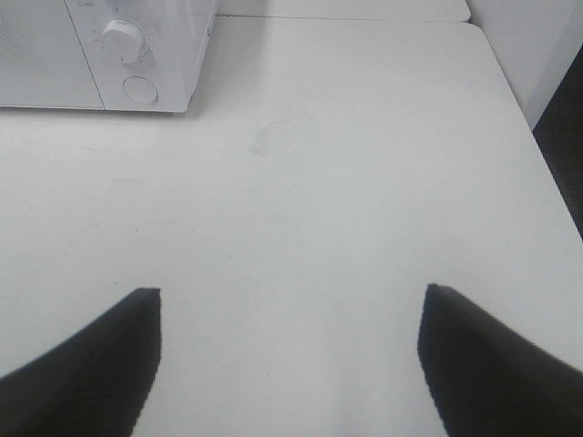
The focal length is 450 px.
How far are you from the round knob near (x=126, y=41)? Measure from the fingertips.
roughly 383 mm
